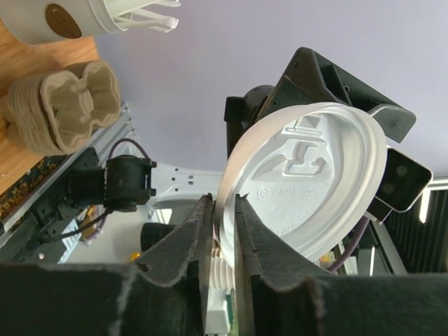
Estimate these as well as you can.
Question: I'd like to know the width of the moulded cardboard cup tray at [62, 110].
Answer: Around 10.8 centimeters

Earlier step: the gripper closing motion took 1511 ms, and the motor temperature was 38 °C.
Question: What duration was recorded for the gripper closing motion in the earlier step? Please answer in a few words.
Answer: 1511 ms

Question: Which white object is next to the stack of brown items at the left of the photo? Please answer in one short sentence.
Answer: The stack is next to a white cylindrical container with pronged pieces at its end.

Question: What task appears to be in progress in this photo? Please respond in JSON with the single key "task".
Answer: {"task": "handling a white lid with the gripper"}

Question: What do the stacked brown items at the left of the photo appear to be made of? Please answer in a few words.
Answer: Paper or moulded cardboard

